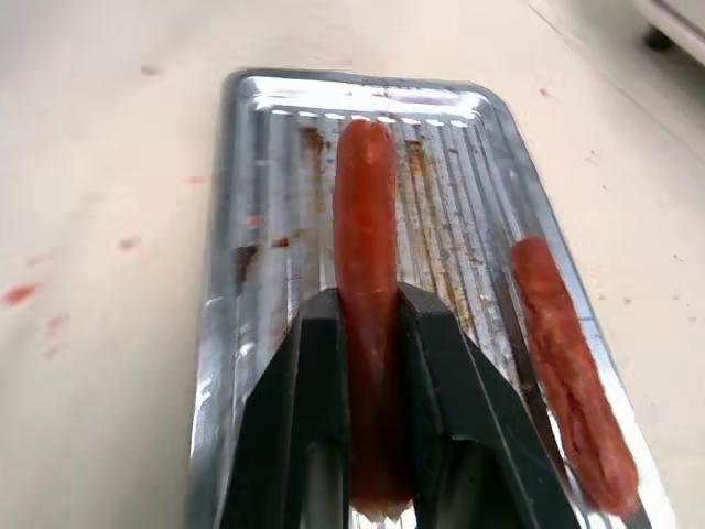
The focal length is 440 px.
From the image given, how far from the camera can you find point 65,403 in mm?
138

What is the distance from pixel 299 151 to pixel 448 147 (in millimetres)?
73

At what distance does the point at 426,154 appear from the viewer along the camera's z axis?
205mm

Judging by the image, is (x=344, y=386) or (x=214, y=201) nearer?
(x=344, y=386)

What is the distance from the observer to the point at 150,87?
20.8 centimetres

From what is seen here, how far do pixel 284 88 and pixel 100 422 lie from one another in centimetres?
15.5

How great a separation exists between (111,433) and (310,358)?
4.04 inches

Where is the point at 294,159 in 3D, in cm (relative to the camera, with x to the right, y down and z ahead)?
(-2.3, -4.5, 19.0)

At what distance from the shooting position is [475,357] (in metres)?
0.07

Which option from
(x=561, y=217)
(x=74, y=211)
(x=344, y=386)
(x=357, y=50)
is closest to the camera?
(x=344, y=386)

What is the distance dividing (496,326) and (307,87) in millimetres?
137

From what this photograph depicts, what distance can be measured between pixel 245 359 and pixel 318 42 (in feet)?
0.62

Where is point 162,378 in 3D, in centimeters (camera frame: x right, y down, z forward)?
(-6.2, 3.9, 14.6)

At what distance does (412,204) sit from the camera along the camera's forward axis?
0.19 metres

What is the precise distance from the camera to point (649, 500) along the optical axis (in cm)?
13.6

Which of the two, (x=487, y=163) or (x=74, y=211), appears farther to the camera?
(x=487, y=163)

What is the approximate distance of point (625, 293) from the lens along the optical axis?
184 mm

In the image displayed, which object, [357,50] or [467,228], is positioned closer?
[467,228]

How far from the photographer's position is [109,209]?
17.3 centimetres

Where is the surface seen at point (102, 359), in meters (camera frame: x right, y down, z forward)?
(-0.082, 0.033, 0.146)

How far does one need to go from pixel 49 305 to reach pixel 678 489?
0.22 meters

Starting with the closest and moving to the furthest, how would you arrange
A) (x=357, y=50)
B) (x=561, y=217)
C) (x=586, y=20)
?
(x=561, y=217), (x=357, y=50), (x=586, y=20)

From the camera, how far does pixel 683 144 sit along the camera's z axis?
24.1cm
